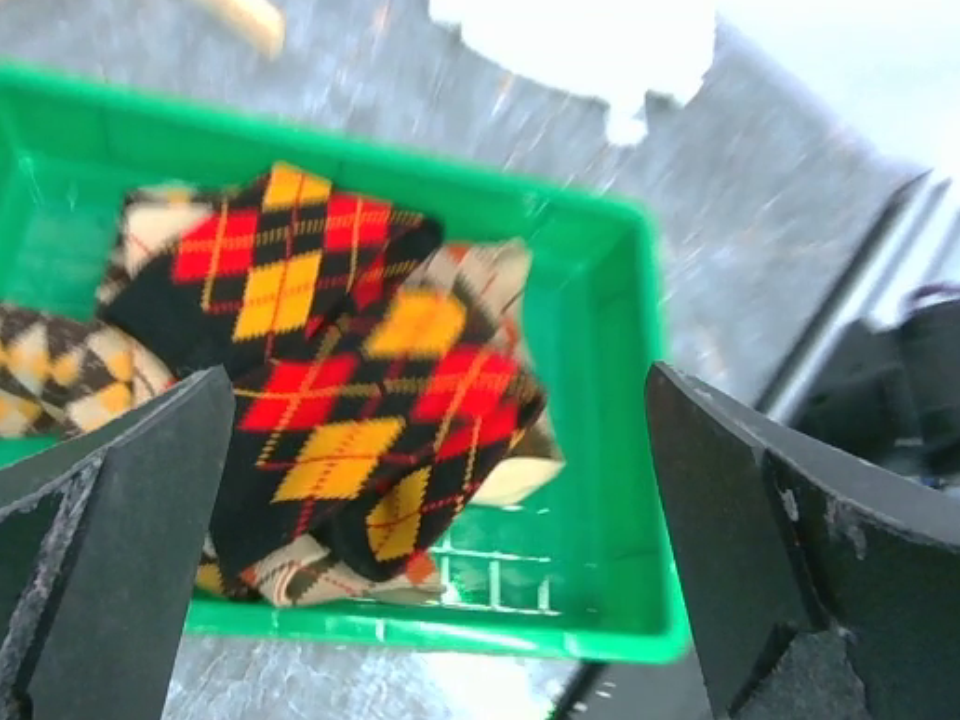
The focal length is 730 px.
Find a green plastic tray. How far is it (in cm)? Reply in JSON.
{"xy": [8, 218], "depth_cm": 38.3}
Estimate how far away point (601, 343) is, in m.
0.440
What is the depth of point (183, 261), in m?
0.321
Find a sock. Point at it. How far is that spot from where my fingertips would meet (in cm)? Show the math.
Where the fingertips would meet: pixel (437, 385), depth ≈ 14.9 cm
Sock: pixel (235, 296), depth ≈ 32.6 cm
Ahead = object depth − fingertip depth = 32.6 − 14.9 = 17.7 cm
Right of the fingertips ≈ -9.3 cm
Down from the fingertips ≈ -1.8 cm
Distance = √(ahead² + right² + down²) = √(17.7² + (-9.3)² + (-1.8)²) = 20.1 cm
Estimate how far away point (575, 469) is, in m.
0.414
